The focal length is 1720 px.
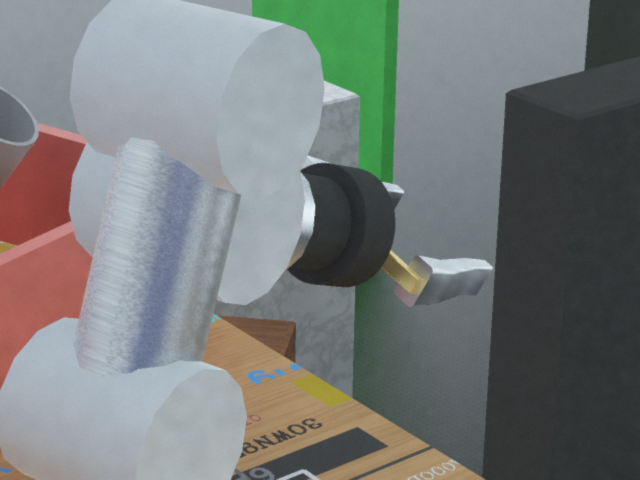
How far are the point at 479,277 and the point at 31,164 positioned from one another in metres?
0.379

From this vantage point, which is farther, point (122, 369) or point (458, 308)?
point (458, 308)

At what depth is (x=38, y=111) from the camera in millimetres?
4472

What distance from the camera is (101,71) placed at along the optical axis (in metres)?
0.874

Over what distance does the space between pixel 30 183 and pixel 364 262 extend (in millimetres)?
361

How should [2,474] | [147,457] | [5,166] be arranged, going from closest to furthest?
[147,457]
[2,474]
[5,166]

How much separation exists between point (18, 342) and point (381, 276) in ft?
8.199

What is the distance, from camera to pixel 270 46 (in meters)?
0.855

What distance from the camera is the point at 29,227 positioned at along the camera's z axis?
1.317 meters

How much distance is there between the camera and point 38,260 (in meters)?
1.084

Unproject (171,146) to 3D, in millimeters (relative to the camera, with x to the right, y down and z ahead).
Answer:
(-75, -47, 861)

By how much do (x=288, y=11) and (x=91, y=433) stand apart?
2.920 meters

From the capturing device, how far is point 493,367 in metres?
1.847

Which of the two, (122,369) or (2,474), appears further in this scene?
(2,474)

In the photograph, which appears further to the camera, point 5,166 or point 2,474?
point 5,166

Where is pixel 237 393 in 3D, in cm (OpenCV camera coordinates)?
(-4.4, 8.1, 90.8)

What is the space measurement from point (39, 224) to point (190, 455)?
1.522ft

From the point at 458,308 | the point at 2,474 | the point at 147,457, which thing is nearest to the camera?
the point at 147,457

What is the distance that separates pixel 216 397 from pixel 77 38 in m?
4.281

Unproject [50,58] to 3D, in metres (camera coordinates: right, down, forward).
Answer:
(-0.768, -0.517, 4.887)

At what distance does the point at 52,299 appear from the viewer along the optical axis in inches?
43.49

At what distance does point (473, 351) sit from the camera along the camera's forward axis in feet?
10.699

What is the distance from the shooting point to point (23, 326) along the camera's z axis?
3.568 ft
